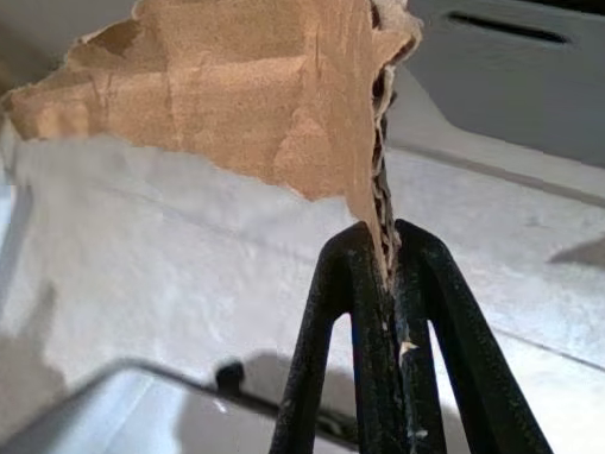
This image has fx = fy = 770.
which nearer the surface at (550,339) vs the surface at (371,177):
the surface at (371,177)
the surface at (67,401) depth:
602 mm
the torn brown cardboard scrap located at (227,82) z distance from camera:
127 mm
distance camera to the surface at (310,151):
129 mm
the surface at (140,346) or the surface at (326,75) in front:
the surface at (326,75)
